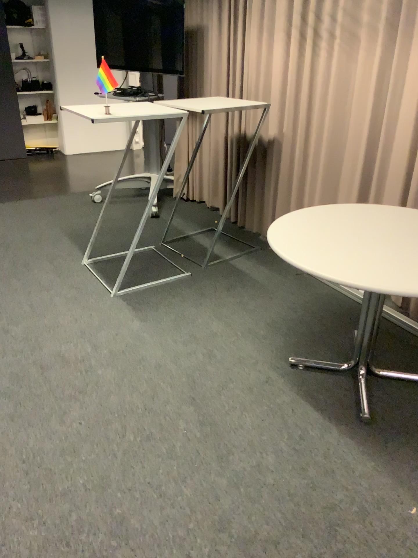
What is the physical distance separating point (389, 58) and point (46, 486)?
2644mm

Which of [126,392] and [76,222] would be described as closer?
[126,392]

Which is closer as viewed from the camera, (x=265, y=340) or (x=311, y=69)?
(x=265, y=340)

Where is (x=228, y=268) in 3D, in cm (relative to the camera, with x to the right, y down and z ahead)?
(15, -4, 337)

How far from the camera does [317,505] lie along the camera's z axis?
1622 millimetres

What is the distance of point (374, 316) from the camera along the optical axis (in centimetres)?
230

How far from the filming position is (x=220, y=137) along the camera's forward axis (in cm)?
418

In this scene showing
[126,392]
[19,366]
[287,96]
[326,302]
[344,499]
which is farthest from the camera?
[287,96]

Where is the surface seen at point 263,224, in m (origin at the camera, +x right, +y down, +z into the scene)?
(0.47, -0.41, 3.91)

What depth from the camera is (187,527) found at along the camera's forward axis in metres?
1.56

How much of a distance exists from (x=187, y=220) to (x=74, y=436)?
2.68 m

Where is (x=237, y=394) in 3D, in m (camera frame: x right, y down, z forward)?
(0.14, 0.57, 2.15)

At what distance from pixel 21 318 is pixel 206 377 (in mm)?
1202

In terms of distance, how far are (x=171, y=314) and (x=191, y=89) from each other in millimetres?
2358

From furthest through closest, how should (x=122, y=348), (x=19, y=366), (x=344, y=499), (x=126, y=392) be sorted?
(x=122, y=348), (x=19, y=366), (x=126, y=392), (x=344, y=499)

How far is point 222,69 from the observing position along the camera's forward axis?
3920 mm

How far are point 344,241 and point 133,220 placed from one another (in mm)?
2642

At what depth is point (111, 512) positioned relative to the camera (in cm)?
160

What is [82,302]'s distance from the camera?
114 inches

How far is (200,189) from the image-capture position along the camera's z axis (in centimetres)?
443

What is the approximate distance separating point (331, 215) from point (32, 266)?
2.21 metres

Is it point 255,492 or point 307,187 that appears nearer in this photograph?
point 255,492

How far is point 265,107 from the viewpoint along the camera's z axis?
3.24 metres
